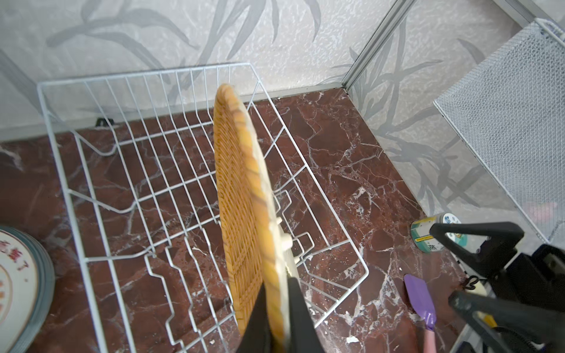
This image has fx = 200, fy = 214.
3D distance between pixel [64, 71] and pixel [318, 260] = 0.555 metres
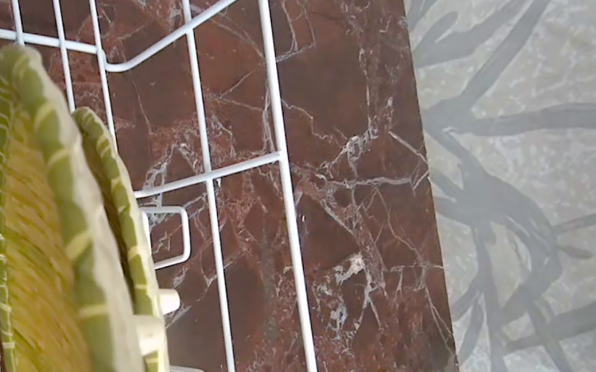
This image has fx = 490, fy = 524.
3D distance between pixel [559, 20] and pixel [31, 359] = 0.664 metres
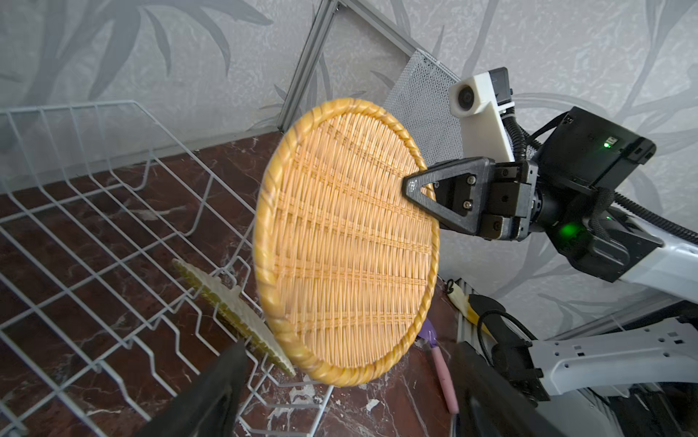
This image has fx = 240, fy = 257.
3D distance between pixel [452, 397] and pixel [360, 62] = 0.746 metres
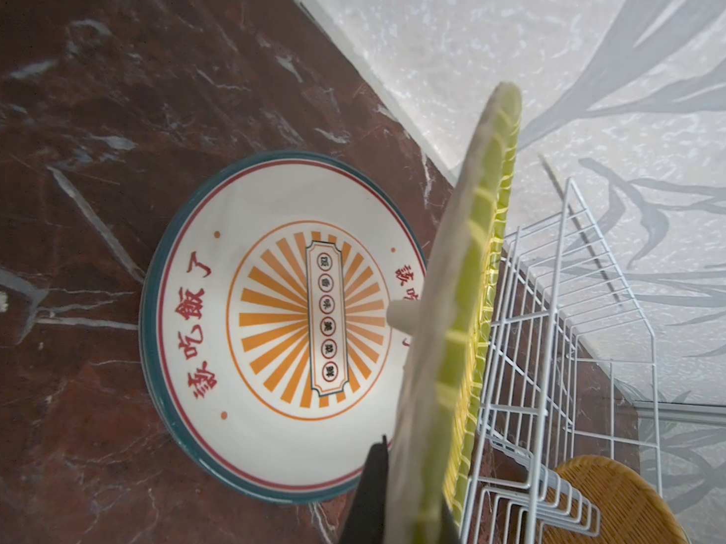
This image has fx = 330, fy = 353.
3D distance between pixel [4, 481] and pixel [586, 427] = 0.681 metres
